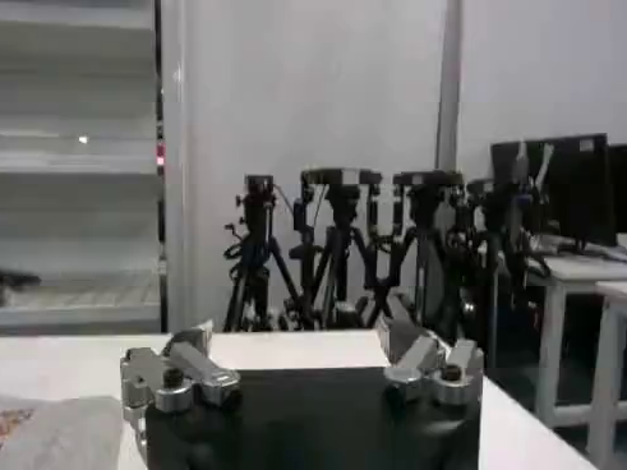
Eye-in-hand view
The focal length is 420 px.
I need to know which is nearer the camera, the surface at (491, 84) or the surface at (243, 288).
The surface at (243, 288).
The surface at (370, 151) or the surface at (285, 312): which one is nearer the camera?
The surface at (285, 312).
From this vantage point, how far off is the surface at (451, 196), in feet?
About 4.1 ft.
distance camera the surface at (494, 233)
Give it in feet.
About 4.6 ft.
